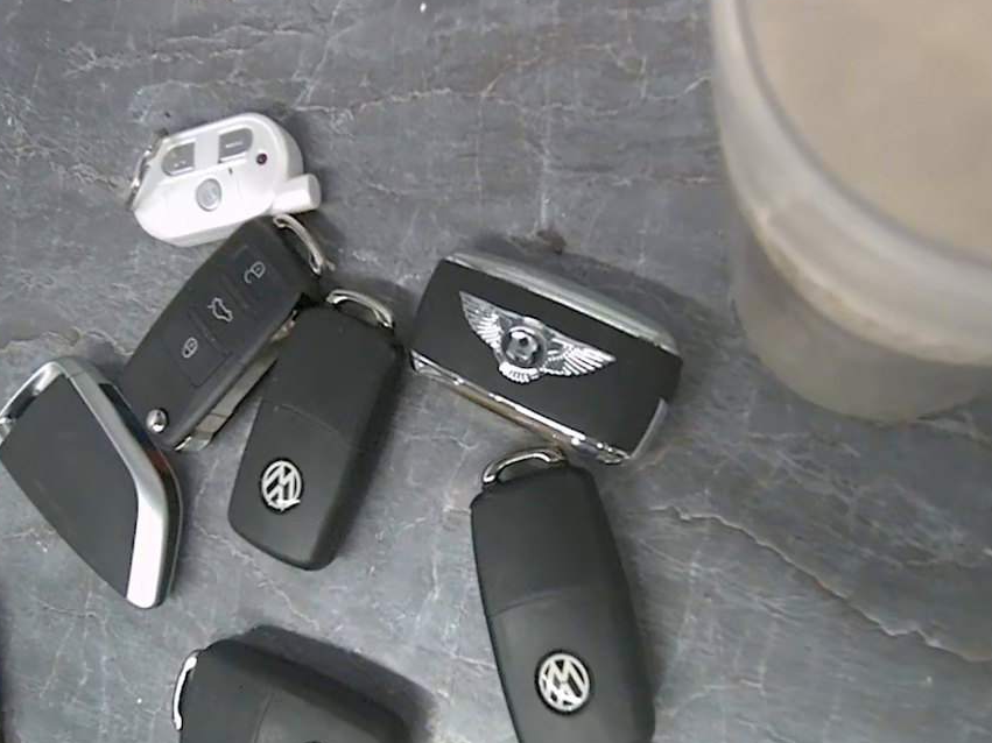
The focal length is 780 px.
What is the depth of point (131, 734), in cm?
23.7
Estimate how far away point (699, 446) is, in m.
0.189
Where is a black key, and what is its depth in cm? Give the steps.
Pixel: (323, 410)
Endpoints: (259, 408), (379, 448)
Size in the image = √((379 − 259)² + (448 − 408)²) = 126 px
Real size ≈ 3.5 cm
Distance = focal length × real size / size in the image = 780 × 3.5 / 126 = 21.7 cm
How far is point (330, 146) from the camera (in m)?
0.229
